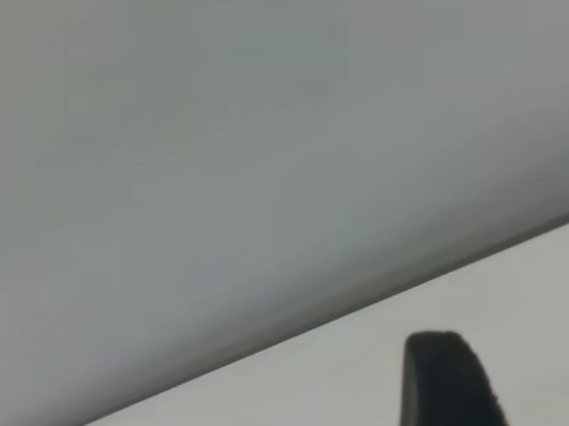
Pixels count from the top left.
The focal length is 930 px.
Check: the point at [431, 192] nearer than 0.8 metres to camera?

Yes.

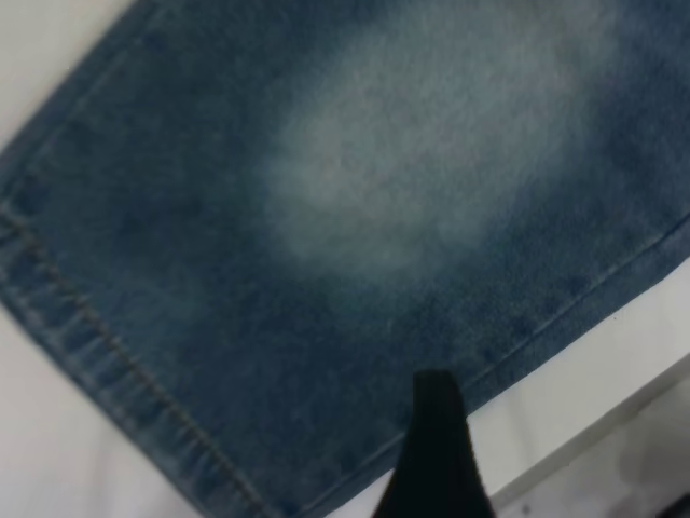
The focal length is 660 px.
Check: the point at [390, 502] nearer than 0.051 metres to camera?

No.

